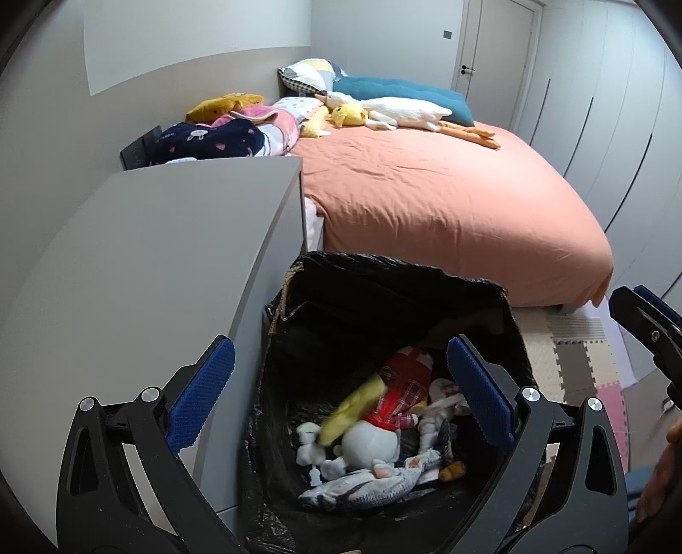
Tell me the distance between the grey toy fish at 354,490 and the orange sheet at 448,205.
(1) 126.2 centimeters
(2) 86.5 centimeters
Answer: 2
Check whether the small yellow toy at 348,115 lies at a greater depth than the grey toy fish at 354,490.
(1) Yes
(2) No
Answer: 1
what is distance between the black bag at 384,277 and the long white goose toy at 405,111
(1) 427.8 centimeters
(2) 136.8 centimeters
(3) 241.9 centimeters
Answer: 2
Could you tell me how far apart the grey cabinet at 171,239 and the point at 403,437 really are?
(1) 46.7 centimeters
(2) 77.1 centimeters
Answer: 1
